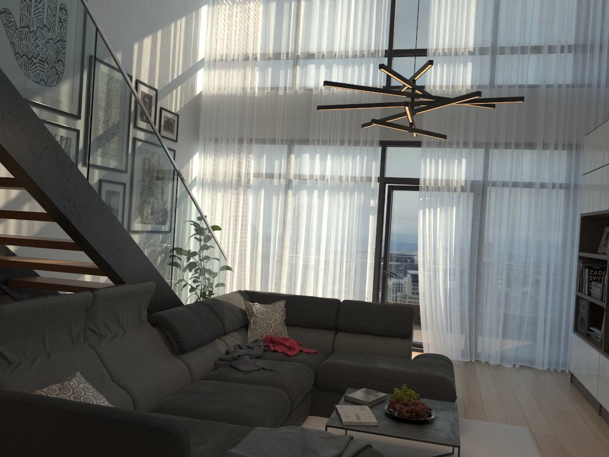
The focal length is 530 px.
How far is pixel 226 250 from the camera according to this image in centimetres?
664

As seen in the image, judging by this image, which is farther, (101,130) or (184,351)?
(184,351)

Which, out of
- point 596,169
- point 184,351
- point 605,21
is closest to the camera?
point 184,351

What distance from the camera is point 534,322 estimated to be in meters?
5.79

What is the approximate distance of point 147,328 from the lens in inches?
134

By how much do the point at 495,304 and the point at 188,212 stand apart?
3.52 metres

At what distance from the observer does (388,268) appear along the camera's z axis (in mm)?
6593

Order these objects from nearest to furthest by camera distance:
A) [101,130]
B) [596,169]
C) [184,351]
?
[101,130] → [184,351] → [596,169]

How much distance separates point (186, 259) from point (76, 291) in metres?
0.86

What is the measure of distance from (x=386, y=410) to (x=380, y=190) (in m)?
3.68

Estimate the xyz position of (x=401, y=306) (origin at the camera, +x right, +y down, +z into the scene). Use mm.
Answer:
(844, 683, 4608)

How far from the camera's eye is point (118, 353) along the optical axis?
300cm

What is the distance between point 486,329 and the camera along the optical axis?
19.4 ft

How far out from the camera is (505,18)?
586 centimetres

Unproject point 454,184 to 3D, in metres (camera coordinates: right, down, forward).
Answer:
(1.71, -0.50, 6.02)

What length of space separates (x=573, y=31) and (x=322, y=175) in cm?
312

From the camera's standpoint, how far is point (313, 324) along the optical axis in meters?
4.62

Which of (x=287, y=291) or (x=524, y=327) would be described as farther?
(x=287, y=291)

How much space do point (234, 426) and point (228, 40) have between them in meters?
5.35

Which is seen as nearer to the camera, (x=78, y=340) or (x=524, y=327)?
(x=78, y=340)

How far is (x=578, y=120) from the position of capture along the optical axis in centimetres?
572

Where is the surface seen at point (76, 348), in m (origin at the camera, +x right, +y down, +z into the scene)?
(-1.19, 0.63, 2.76)

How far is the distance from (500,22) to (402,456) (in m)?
4.73
